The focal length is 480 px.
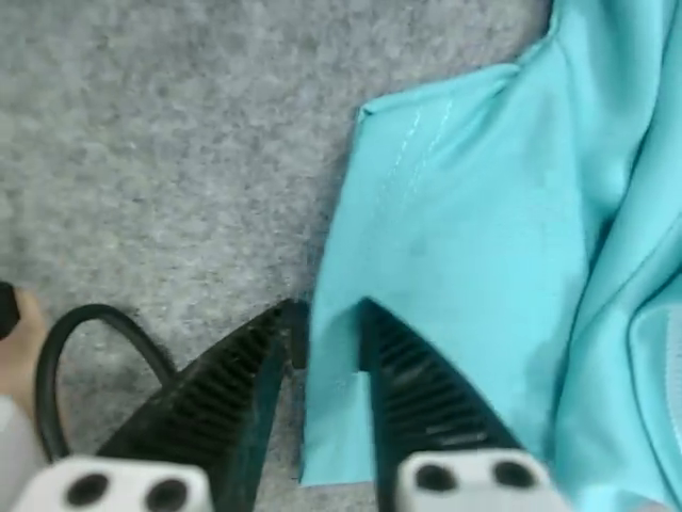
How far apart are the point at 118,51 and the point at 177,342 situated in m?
0.07

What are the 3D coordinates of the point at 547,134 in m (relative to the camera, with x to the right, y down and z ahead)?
(0.047, -0.025, 0.107)

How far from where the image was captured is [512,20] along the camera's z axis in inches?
3.93

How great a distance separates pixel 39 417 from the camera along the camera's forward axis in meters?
0.11

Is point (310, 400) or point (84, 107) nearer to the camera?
point (84, 107)

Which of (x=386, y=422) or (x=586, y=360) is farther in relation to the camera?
(x=586, y=360)

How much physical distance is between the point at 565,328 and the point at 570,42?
0.07m

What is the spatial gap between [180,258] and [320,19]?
0.192 feet

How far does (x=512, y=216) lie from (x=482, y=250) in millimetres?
10

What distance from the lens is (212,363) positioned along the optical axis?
0.334 ft

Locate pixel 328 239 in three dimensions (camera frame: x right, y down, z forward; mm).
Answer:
(-1, -2, 111)

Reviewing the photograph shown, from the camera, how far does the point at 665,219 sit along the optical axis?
114 millimetres

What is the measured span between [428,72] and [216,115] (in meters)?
0.04

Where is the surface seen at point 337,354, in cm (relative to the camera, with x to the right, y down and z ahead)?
(0.1, 2.7, 12.2)

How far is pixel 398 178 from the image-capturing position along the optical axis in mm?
106

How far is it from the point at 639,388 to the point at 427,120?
0.296ft

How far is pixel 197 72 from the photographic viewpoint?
9.4cm

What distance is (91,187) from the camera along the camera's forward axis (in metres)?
0.10

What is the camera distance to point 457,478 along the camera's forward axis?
7.4 cm

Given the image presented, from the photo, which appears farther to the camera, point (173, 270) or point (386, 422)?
point (173, 270)

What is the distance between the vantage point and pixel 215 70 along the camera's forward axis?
0.311ft
